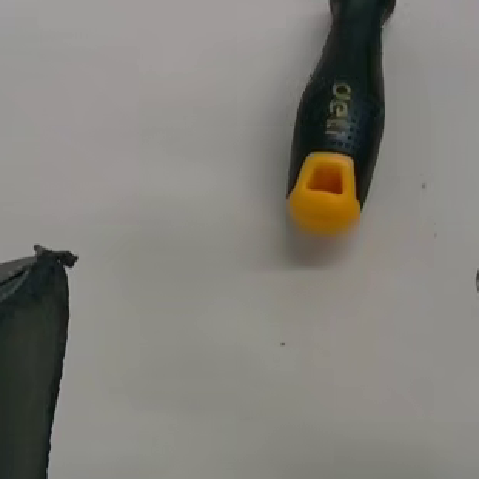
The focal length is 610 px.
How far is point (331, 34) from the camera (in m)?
0.162
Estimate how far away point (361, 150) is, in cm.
14.5
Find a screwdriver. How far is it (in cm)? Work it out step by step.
Pixel: (341, 110)
Edges: (313, 74), (383, 88)
Apparent size = √((383 - 313)² + (88 - 74)²) = 71 px
Physical size ≈ 1.8 cm
Distance from the camera = focal length × physical size / apparent size = 610 × 1.8 / 71 = 15.5 cm
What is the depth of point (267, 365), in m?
0.153
